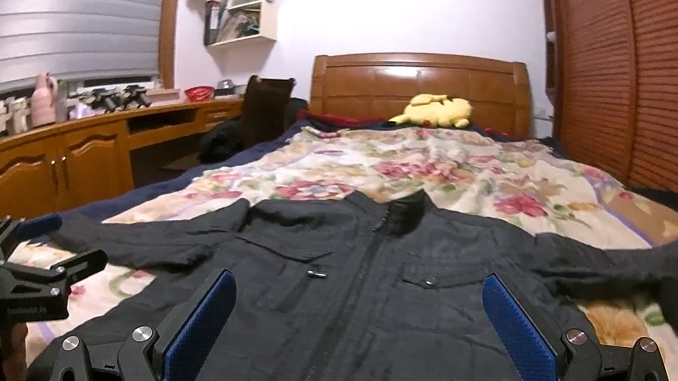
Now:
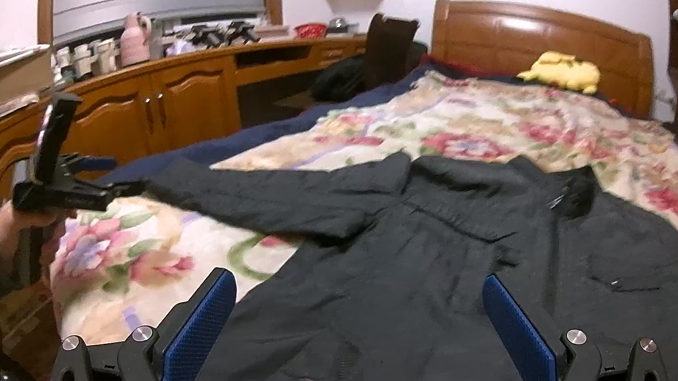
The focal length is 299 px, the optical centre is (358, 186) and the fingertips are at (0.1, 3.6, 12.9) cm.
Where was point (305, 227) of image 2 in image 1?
[161, 260]
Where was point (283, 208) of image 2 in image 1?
[149, 248]
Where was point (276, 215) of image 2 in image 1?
[144, 253]
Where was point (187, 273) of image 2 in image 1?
[80, 296]
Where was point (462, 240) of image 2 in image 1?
[279, 262]
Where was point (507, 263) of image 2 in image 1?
[317, 276]
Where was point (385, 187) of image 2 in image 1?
[223, 227]
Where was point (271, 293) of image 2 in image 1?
[131, 303]
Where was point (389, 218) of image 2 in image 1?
[223, 249]
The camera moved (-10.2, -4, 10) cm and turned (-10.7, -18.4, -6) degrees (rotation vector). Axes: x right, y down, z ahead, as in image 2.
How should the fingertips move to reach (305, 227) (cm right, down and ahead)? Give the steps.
Same point in image 1: (161, 260)
Lens distortion: too large to triangulate
Depth ≈ 33.8 cm
Right of the camera ≈ -6.2 cm
Down from the camera ≈ 4.7 cm
Offset = (right, down, depth) − fingertips = (-6.2, 4.7, 33.8) − (0.1, 3.6, 12.9) = (-6.3, 1.1, 20.9) cm
If I closed now, would that point be between the fingertips? no
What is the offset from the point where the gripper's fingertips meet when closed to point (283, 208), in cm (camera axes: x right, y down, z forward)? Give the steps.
Same point in image 1: (149, 248)
Lens distortion: too large to triangulate
Depth ≈ 37.9 cm
Right of the camera ≈ -9.8 cm
Down from the camera ≈ 2.9 cm
Offset = (right, down, depth) − fingertips = (-9.8, 2.9, 37.9) − (0.1, 3.6, 12.9) = (-9.9, -0.7, 25.0) cm
If I closed now, would that point be between the fingertips? no
